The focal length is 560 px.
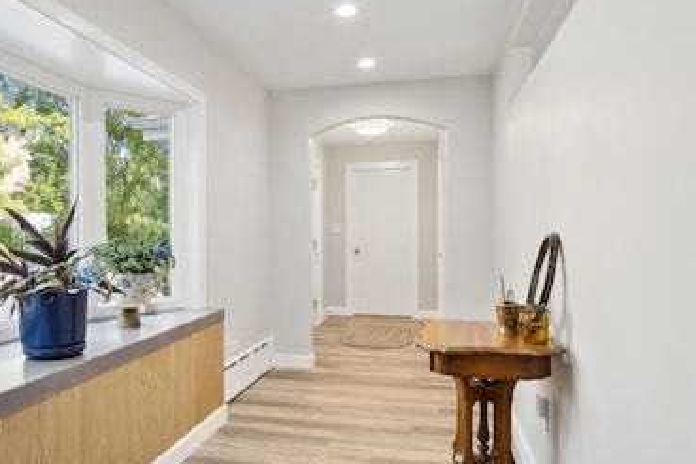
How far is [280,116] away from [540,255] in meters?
3.14

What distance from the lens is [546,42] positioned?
341 centimetres

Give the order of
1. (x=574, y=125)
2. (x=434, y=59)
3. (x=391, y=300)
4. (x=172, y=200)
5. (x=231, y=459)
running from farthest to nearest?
(x=391, y=300) > (x=434, y=59) > (x=172, y=200) > (x=231, y=459) > (x=574, y=125)

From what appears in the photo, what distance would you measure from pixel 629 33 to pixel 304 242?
144 inches

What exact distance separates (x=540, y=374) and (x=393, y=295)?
593cm

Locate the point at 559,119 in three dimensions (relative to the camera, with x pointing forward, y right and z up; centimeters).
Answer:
(233, 80, 43)

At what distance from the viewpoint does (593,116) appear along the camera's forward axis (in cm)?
188

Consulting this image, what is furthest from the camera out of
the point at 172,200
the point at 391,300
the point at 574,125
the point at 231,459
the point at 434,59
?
the point at 391,300

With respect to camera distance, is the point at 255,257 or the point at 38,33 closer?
the point at 38,33

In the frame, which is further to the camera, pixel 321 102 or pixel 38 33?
pixel 321 102

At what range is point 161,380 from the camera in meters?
2.67

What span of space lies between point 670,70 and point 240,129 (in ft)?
11.0

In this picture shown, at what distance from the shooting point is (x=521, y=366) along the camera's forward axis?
2232 mm

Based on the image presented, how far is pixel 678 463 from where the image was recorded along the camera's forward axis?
128 centimetres

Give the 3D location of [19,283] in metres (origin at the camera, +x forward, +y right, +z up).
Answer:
(1.89, -1.19, -0.19)

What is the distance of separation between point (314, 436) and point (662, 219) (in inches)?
99.5

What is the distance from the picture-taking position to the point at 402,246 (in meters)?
8.09

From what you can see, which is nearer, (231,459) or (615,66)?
(615,66)

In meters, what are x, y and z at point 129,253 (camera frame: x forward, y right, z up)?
(2.72, -1.11, -0.11)

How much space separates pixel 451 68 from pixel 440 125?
0.49m

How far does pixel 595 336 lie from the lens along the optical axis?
1.89 m

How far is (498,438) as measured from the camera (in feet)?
7.93

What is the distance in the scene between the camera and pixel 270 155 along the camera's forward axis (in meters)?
5.01
